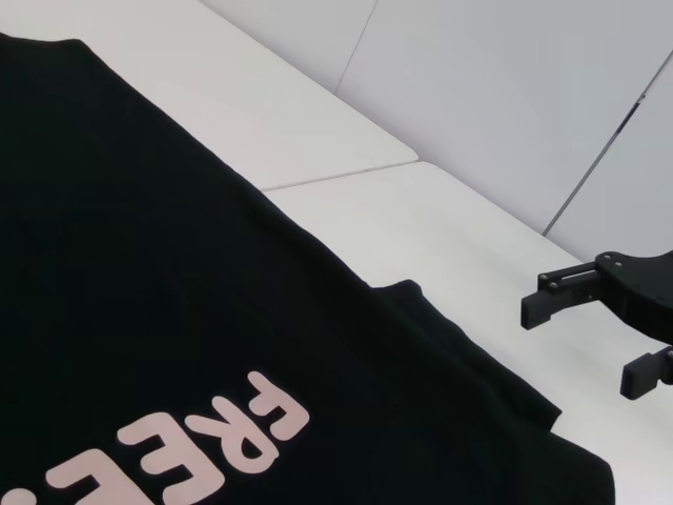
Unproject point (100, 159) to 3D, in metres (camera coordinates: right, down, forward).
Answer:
(-0.182, -0.077, 0.514)

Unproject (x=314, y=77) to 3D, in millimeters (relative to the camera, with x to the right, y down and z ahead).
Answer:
(-22, -275, 986)

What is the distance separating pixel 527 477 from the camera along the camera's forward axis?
41.8 centimetres

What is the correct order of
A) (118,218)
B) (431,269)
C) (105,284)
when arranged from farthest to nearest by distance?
(431,269)
(118,218)
(105,284)

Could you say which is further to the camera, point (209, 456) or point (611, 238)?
point (611, 238)

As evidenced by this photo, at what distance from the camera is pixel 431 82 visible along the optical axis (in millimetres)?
893

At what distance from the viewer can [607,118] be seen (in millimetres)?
789

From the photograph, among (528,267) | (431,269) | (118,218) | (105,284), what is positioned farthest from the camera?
(528,267)

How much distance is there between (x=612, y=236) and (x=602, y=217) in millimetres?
28

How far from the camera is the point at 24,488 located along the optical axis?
274 millimetres

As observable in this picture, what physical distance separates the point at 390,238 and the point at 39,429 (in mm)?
406

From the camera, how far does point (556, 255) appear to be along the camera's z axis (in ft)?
2.685

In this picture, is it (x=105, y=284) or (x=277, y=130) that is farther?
(x=277, y=130)

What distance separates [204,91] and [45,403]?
502 mm

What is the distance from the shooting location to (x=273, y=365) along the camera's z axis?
407 millimetres

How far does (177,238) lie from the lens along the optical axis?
473mm

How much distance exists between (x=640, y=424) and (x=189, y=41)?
70.0 centimetres

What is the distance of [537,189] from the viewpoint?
856mm

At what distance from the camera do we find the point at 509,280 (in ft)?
2.259

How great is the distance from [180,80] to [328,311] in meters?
0.392

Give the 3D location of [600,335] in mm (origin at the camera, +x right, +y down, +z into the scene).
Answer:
(283, 82, 673)

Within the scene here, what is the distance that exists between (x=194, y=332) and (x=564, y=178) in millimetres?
602

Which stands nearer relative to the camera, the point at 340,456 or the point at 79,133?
the point at 340,456
